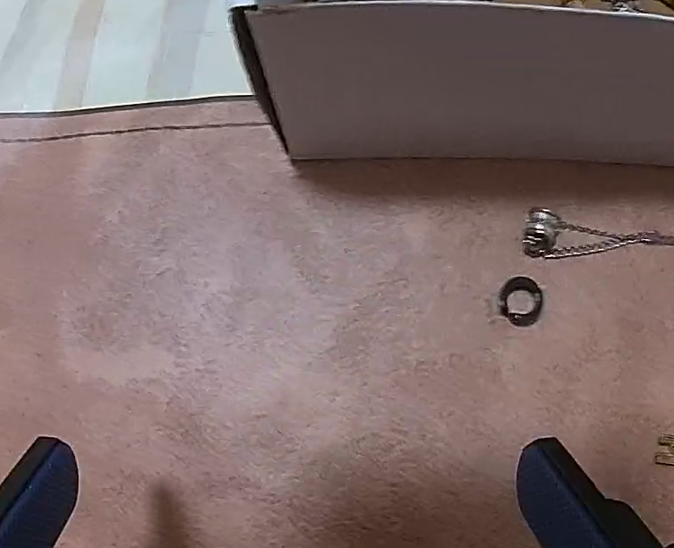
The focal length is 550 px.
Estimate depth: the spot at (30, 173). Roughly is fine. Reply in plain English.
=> From the viewpoint of this photo, the spot at (30, 173) is 7 inches away.
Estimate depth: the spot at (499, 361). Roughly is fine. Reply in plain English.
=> From the viewpoint of this photo, the spot at (499, 361) is 6 inches away.
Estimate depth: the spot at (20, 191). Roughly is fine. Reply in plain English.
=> From the viewpoint of this photo, the spot at (20, 191) is 7 inches away.
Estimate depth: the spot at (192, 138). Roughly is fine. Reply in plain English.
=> From the viewpoint of this photo, the spot at (192, 138) is 7 inches away.
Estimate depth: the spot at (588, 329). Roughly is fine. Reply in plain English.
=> From the viewpoint of this photo, the spot at (588, 329) is 6 inches away.
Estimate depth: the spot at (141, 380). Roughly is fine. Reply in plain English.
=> From the viewpoint of this photo, the spot at (141, 380) is 6 inches away.
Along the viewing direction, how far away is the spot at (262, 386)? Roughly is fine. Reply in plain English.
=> The camera is separated from the spot at (262, 386) by 6 inches.
